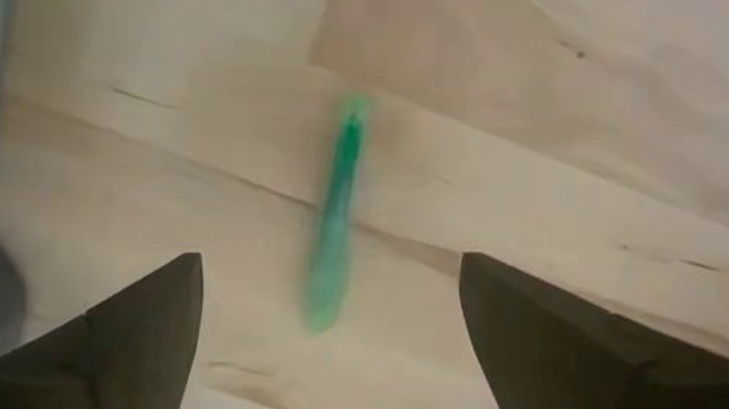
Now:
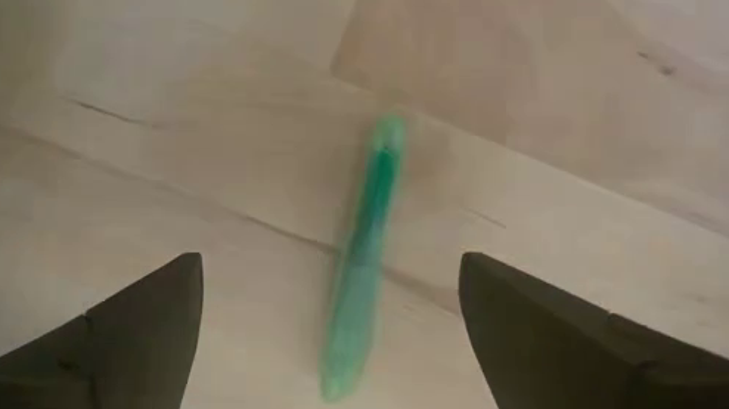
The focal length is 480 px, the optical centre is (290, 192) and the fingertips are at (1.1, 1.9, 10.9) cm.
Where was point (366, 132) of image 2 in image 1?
[337, 108]
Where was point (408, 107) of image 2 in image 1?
[373, 88]
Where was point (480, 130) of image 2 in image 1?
[432, 106]
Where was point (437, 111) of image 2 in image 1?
[397, 91]
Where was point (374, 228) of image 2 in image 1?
[344, 187]
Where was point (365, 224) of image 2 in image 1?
[337, 184]
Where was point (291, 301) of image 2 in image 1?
[278, 250]
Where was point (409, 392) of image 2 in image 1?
[379, 328]
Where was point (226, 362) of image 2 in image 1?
[227, 303]
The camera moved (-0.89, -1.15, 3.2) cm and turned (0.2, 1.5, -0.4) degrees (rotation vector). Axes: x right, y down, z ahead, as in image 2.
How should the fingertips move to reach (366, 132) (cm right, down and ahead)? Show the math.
Same point in image 1: (337, 108)
Lens distortion: small
Corrected for the turn = (337, 108) rotated by (-0.2, -1.5, 0.4) degrees = (325, 110)
Disparity in x = 325 − 366 = -41 px
Pixels from centre = 325 − 290 = 35 px
Depth = (focal length × move right − pixels from centre × move ahead) ÷ disparity = (480 × (-0.89) − 35 × 3.2) ÷ (-41) = (-427.2 − 112) ÷ (-41) = -539.2 ÷ (-41) = 13.2 cm
Right of the camera = (x − centre x) × depth ÷ focal length = (366 − 290) × 13.2 ÷ 480 = 2.1 cm
Down from the camera = (y − centre y) × depth ÷ focal length = (132 − 192) × 13.2 ÷ 480 = -1.6 cm
Offset = (right, down, depth) − fingertips = (2.1, -1.6, 13.2) − (1.1, 1.9, 10.9) = (1.0, -3.5, 2.3) cm
Between the fingers? no
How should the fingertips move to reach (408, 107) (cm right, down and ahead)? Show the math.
Same point in image 1: (373, 88)
Lens distortion: small
Corrected for the turn = (373, 88) rotated by (-0.2, -1.5, 0.4) degrees = (361, 91)
Disparity in x = 361 − 408 = -47 px
Pixels from centre = 361 − 290 = 71 px
Depth = (focal length × move right − pixels from centre × move ahead) ÷ disparity = (480 × (-0.89) − 71 × 3.2) ÷ (-47) = (-427.2 − 227.2) ÷ (-47) = -654.4 ÷ (-47) = 13.9 cm
Right of the camera = (x − centre x) × depth ÷ focal length = (408 − 290) × 13.9 ÷ 480 = 3.4 cm
Down from the camera = (y − centre y) × depth ÷ focal length = (107 − 192) × 13.9 ÷ 480 = -2.5 cm
Offset = (right, down, depth) − fingertips = (3.4, -2.5, 13.9) − (1.1, 1.9, 10.9) = (2.3, -4.4, 3.0) cm
Between the fingers? no
